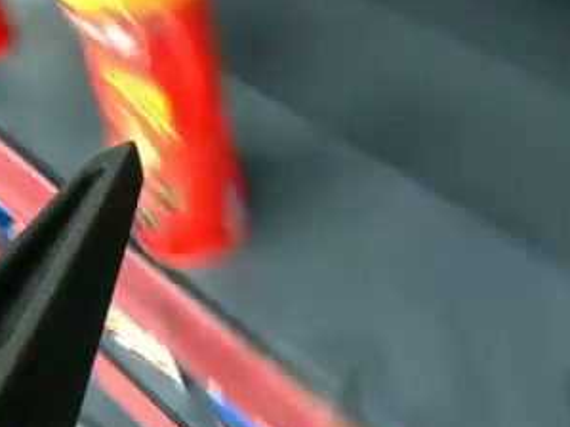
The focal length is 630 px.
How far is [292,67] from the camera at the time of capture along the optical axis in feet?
1.60

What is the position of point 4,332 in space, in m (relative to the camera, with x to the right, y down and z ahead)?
(-0.038, 0.016, 0.089)

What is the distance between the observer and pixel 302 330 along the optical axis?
354 millimetres

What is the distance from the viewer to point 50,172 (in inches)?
16.68

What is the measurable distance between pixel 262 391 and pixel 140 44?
197mm

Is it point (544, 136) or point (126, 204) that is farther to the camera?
point (544, 136)

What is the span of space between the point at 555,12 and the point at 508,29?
4.2cm

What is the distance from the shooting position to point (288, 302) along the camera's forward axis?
1.202 ft

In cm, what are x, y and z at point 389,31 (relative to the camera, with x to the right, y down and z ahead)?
(8.9, -15.5, 51.2)

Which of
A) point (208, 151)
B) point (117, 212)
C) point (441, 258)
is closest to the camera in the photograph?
point (117, 212)

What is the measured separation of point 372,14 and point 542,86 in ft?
0.52

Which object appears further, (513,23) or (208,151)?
(513,23)

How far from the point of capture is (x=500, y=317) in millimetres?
353

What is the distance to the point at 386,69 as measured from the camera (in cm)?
48.5

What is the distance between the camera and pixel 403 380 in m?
0.33

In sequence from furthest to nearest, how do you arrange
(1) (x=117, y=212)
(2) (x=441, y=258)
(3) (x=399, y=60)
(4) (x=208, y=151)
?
(3) (x=399, y=60), (2) (x=441, y=258), (4) (x=208, y=151), (1) (x=117, y=212)

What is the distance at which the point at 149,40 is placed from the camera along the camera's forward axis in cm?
24.1

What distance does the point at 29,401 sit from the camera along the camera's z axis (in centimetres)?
8.4

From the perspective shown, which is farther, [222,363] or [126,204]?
[222,363]

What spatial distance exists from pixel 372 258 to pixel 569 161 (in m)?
0.17

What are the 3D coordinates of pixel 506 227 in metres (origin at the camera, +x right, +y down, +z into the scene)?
(0.143, 0.009, 0.393)

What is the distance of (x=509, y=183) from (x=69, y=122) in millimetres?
312

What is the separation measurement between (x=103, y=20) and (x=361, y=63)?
291mm
